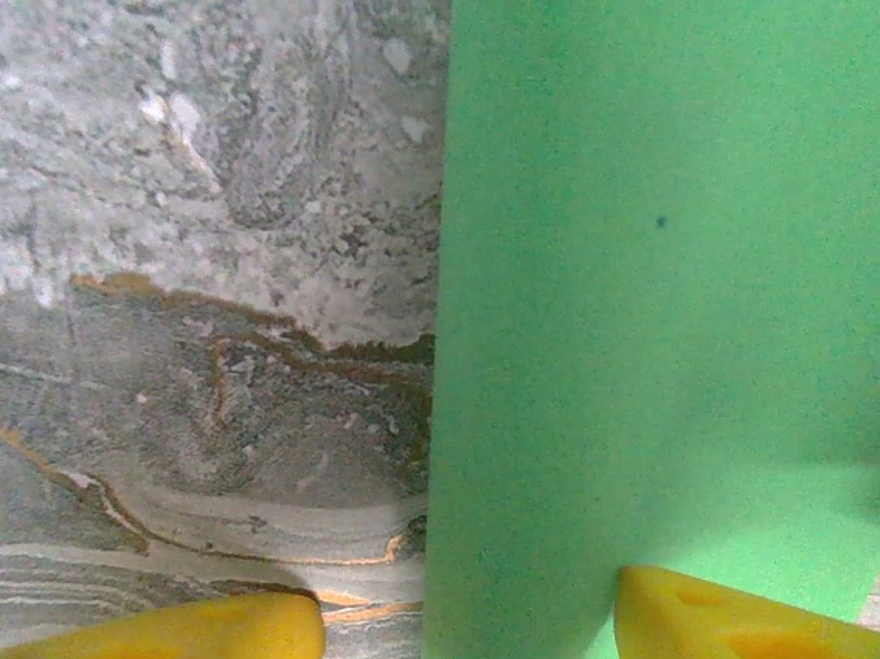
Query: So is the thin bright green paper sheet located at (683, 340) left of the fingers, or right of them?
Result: right
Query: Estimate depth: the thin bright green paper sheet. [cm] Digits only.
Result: 7.9
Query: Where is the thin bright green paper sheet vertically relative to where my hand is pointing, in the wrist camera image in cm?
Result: 4.1 up
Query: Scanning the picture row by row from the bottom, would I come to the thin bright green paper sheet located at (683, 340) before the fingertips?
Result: no
